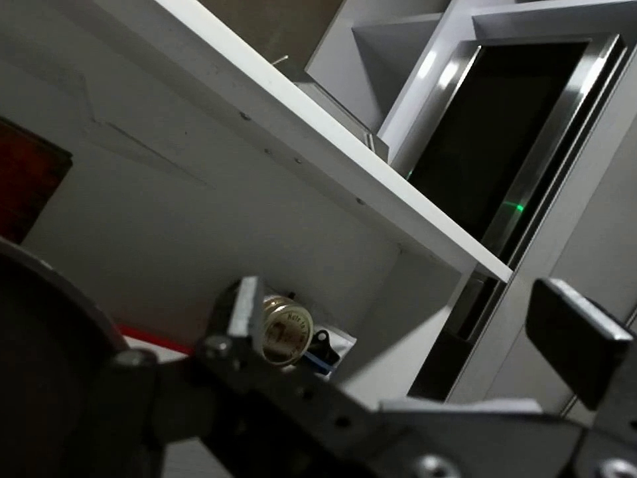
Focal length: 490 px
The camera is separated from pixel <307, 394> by 9.1 centimeters.
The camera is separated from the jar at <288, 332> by 56.9 centimeters.
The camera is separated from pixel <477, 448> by 8.7 centimeters.
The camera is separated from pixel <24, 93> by 37.6 centimeters.
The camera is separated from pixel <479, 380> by 65.8 centimeters.
